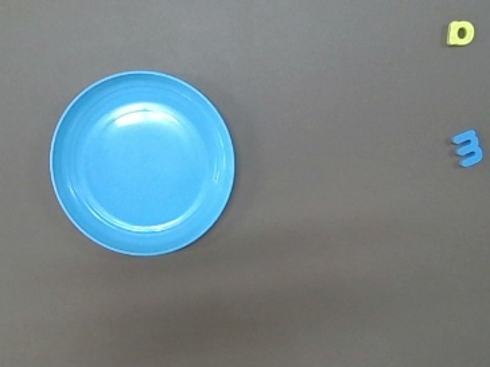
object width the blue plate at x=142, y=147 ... 0.195 meters
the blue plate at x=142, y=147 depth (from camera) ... 0.571 meters
